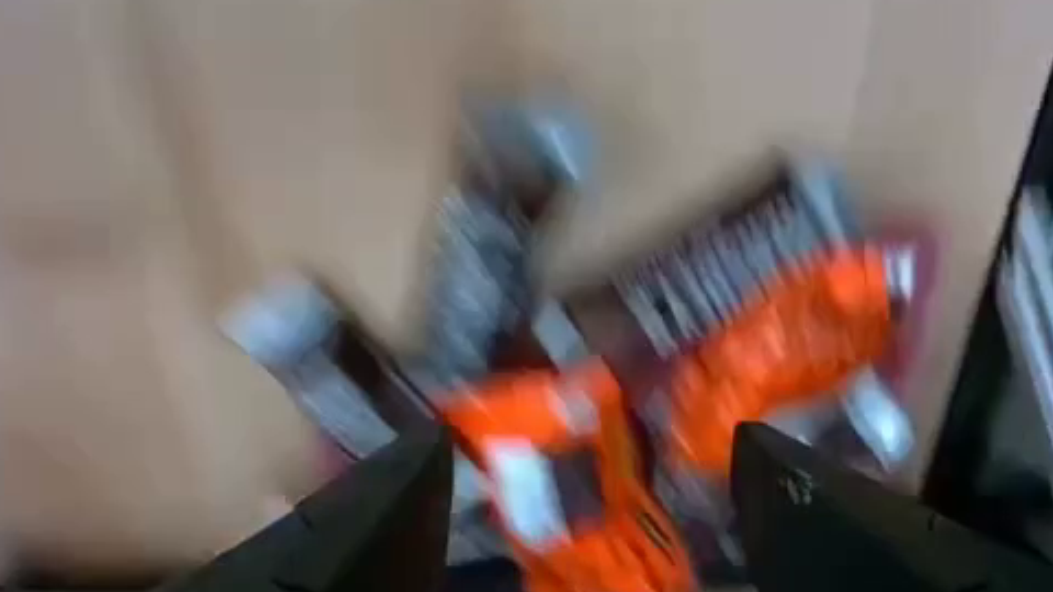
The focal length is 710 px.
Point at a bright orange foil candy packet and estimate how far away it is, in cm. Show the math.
Pixel: (810, 329)
Endpoints: (672, 441), (884, 271)
Apparent size = √((884 - 672)² + (441 - 271)²) = 272 px
Real size ≈ 6.8 cm
Depth = focal length · real size / apparent size = 710 · 6.8 / 272 = 17.8 cm
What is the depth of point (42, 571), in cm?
22.1
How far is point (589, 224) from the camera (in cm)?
18.6
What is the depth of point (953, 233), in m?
0.20
